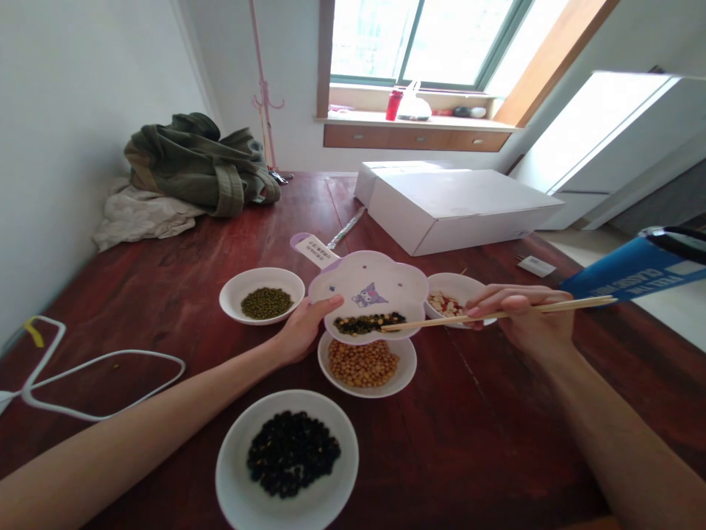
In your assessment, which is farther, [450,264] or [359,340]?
[450,264]

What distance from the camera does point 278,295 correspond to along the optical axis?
37.5 cm

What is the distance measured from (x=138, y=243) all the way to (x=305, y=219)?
0.35m

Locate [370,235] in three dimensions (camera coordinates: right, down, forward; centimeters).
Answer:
(3.9, -9.4, 55.5)

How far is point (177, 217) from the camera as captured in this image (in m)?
0.46

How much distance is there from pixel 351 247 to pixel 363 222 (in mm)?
128

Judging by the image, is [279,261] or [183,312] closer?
[183,312]

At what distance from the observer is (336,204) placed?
0.65 m

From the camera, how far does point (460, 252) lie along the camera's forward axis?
0.55 metres

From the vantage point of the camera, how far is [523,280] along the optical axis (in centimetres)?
50.7

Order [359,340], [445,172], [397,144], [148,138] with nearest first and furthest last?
[359,340] < [148,138] < [445,172] < [397,144]

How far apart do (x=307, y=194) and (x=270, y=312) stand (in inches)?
19.38

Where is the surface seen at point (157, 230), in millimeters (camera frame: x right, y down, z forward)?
(-404, -95, 445)

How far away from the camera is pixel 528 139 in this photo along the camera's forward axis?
189.1 cm

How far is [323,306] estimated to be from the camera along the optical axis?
0.832ft

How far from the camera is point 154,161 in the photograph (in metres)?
0.46

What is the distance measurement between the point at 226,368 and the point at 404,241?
424mm

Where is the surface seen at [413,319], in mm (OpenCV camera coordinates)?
(75, 90, 302)

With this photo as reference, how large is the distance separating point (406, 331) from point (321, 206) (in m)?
0.49

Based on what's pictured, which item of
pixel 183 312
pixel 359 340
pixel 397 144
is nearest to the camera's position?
pixel 359 340

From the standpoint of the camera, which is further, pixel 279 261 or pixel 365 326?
pixel 279 261

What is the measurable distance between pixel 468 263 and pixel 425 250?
0.350ft

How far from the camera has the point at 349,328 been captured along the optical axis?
29.9cm
